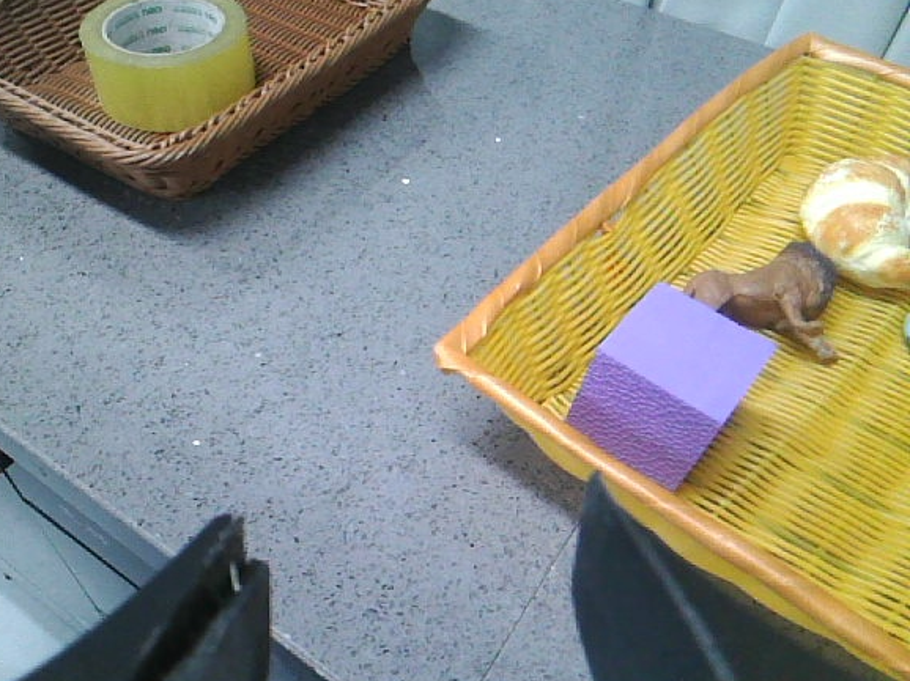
> Relative to the gripper, is the yellow basket at column 792, row 508 on the left?
no
> Along the approach axis, how far is the yellow basket at column 792, row 508 ahead of the jaws (cm)? Digits only.
21.8
> Compute the lateral displacement of the purple block from the center of the fingertips. I need it in cm. Digits only. Count right as positive.
+11.2
> What forward advance puts the fingertips level with the bread roll (cm)? Digits only.
34.7
> How far in front of the tool tip does the purple block sit along the gripper's axis, ignoring sideways offset (cm)? Digits only.
21.1
> Tell me which way, left or right, the TCP should go for the bread roll.
right
